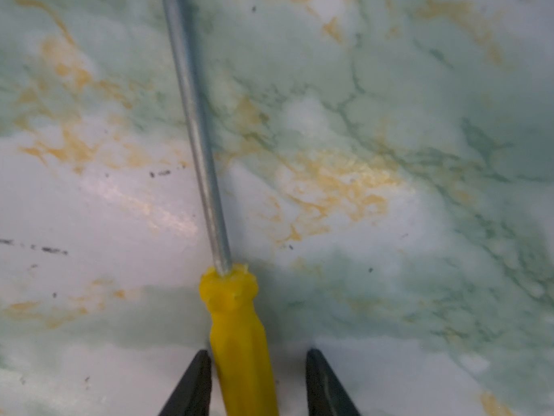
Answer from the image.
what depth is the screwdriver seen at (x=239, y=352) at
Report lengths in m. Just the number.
0.080

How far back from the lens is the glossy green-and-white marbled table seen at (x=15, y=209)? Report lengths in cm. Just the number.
7.7

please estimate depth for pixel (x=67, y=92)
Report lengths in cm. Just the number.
6.9

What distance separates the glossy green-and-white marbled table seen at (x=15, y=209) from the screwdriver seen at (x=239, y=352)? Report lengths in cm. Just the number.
8.1

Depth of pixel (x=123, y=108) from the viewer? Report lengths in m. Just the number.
0.072

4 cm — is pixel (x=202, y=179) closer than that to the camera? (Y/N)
N

